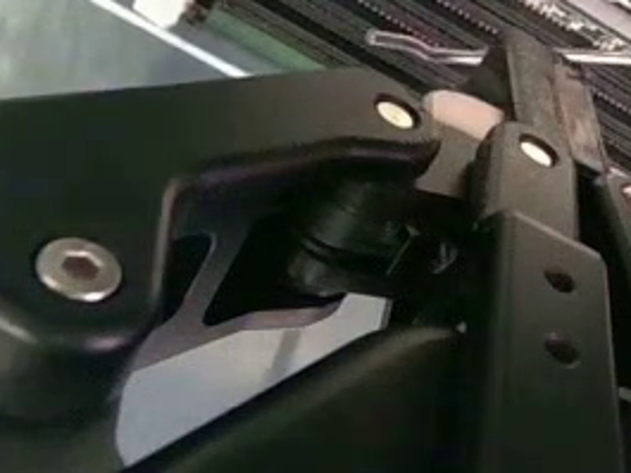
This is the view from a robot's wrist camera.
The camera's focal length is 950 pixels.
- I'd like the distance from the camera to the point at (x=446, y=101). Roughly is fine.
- 13 centimeters
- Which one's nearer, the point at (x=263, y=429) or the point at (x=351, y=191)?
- the point at (x=263, y=429)
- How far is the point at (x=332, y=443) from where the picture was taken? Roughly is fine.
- 7 centimeters
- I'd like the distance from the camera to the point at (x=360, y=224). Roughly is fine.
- 11 centimeters
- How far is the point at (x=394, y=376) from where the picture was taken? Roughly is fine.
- 8 centimeters
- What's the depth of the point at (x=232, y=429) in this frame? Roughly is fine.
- 7 centimeters
